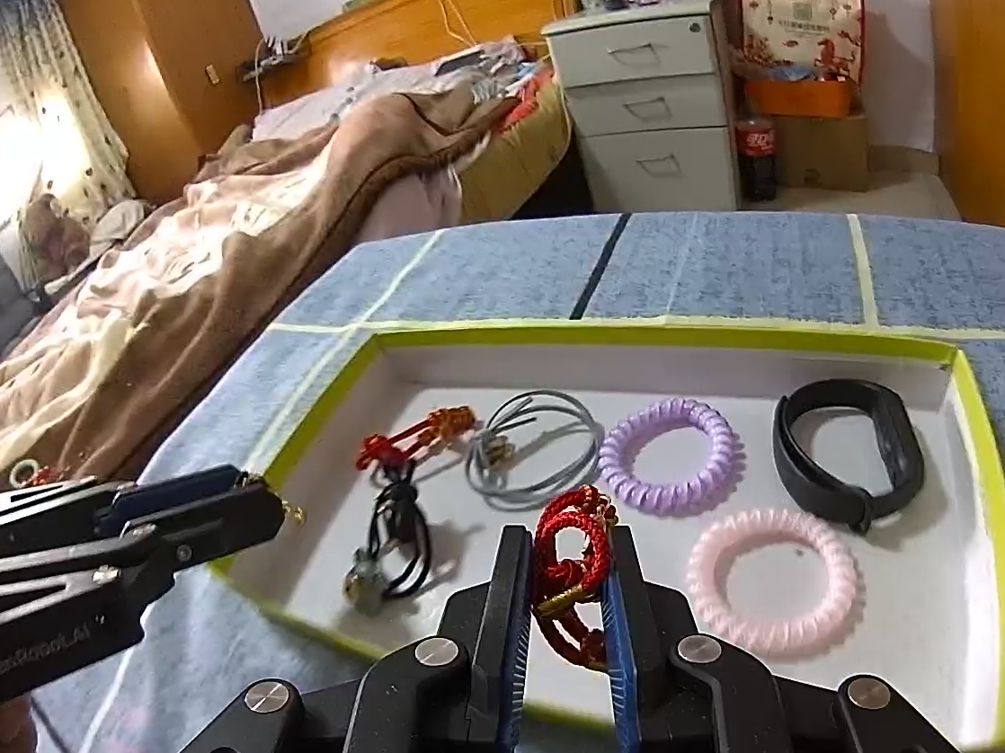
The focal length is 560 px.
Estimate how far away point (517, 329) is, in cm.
24.9
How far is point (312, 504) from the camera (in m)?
0.237
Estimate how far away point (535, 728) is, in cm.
14.9
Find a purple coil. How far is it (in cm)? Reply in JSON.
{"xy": [697, 493], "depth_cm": 19.1}
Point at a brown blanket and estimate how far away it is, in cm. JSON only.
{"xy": [102, 380], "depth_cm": 52.9}
